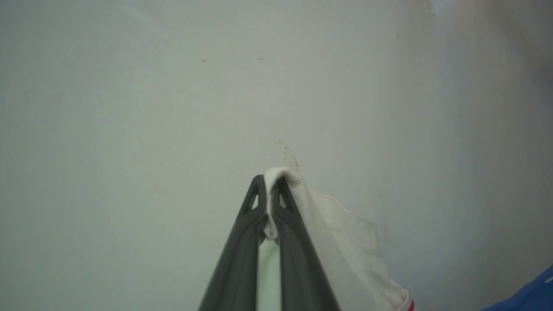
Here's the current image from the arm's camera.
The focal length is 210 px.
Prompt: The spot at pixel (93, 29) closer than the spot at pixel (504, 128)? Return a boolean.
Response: true

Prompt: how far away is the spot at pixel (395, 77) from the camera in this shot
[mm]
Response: roughly 385 millimetres

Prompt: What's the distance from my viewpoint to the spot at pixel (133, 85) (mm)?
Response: roughly 282 millimetres

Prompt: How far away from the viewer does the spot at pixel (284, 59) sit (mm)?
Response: roughly 342 millimetres

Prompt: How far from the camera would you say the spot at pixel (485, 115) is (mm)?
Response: roughly 419 millimetres

